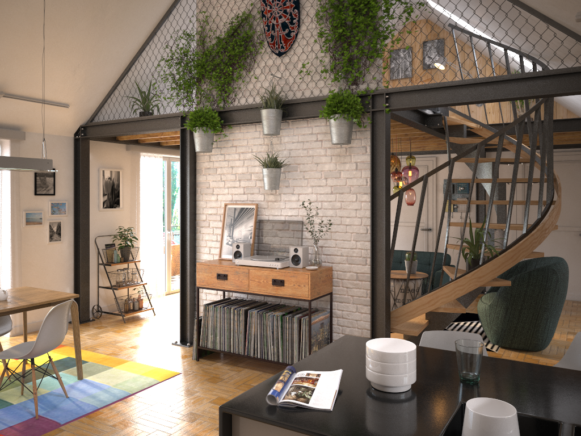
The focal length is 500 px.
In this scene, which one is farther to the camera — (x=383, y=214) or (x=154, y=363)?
(x=154, y=363)

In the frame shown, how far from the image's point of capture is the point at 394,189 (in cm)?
658

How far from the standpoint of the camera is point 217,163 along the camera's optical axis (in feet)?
17.6

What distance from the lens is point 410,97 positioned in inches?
167

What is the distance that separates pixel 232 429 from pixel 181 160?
4.12 m

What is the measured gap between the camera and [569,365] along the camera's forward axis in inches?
109

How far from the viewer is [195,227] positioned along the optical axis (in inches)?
217

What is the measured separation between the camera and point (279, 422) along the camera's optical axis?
1.54 m

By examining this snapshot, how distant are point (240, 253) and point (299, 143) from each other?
1.21m

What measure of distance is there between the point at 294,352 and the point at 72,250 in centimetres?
358

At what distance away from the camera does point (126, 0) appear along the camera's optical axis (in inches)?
207

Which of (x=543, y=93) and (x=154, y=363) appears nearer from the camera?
(x=543, y=93)

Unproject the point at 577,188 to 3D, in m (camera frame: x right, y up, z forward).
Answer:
(4.42, 0.12, 7.76)

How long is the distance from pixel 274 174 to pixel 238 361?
1859 mm

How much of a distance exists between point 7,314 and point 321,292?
2.56 m

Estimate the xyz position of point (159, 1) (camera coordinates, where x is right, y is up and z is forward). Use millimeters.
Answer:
(-1439, 2131, 5507)

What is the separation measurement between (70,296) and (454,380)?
11.4ft

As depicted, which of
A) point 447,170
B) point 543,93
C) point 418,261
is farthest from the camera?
point 447,170

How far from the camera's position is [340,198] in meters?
4.62

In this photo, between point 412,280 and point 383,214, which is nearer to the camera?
point 383,214

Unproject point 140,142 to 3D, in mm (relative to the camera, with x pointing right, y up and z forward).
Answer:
(-2146, 772, 7214)

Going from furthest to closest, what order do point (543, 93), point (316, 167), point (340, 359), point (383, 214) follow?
point (316, 167)
point (383, 214)
point (543, 93)
point (340, 359)

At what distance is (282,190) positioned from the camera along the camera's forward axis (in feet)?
16.2
